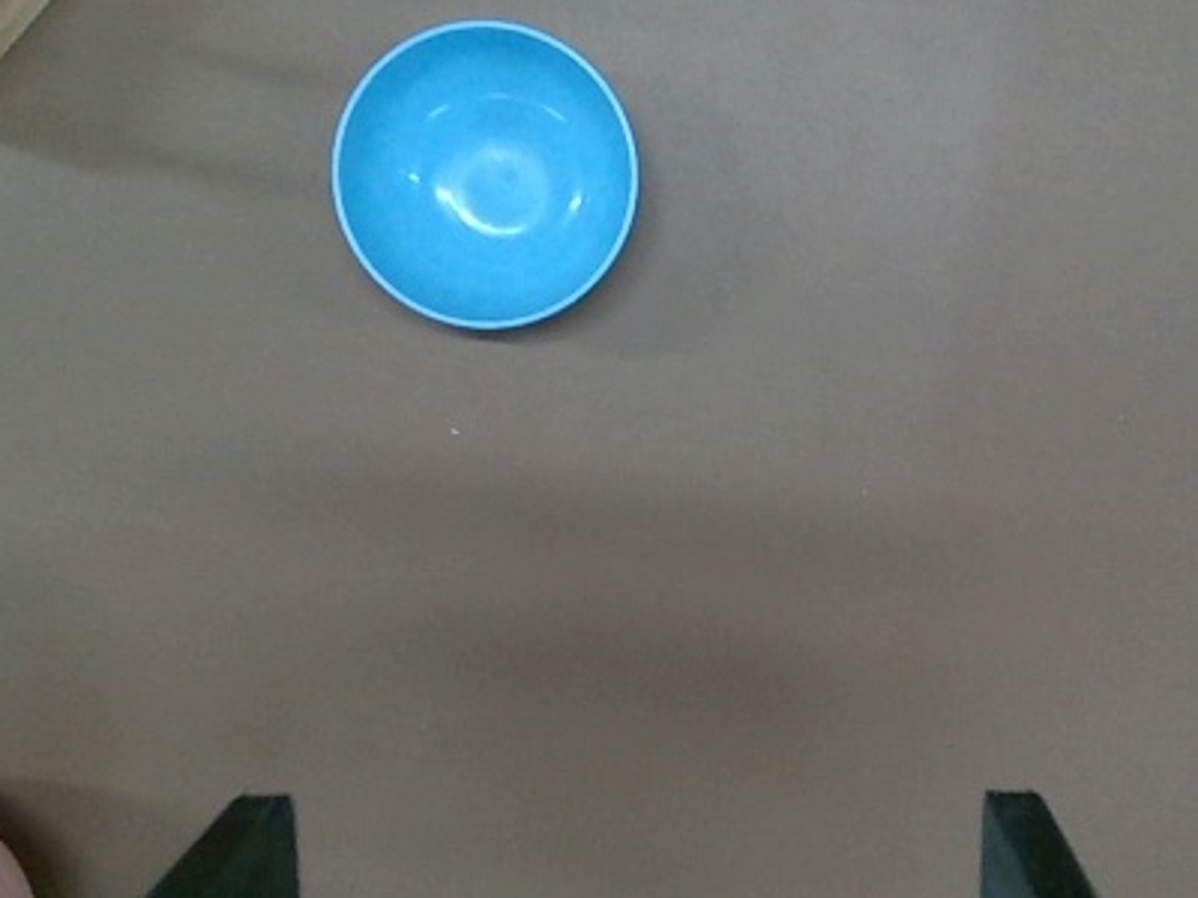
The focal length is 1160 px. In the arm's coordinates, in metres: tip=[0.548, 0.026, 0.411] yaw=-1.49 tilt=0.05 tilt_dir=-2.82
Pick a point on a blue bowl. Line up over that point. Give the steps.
Blue bowl: at (483, 148)
Going straight down, the gripper lands at: (685, 387)
Gap right in the image ≈ -0.093 m
Gap up in the image ≈ 0.119 m
Image right, in the arm's axes = (cos(yaw), sin(yaw)) = (cos(-1.49), sin(-1.49)) = (0.081, -0.997)
Image up, in the arm's axes = (-sin(yaw), cos(yaw)) = (0.997, 0.081)
Move = gap right · image right + gap up · image up = -0.093 · (0.081, -0.997) + 0.119 · (0.997, 0.081) = (0.111, 0.102) m
Target = tip + move = (0.548, 0.026) + (0.111, 0.102) = (0.659, 0.128) m
Distance to move = √(0.111² + 0.102²) = 0.151 m
Lined up before the move (within 0.02 m)? 0.151 ≥ 0.02, so no
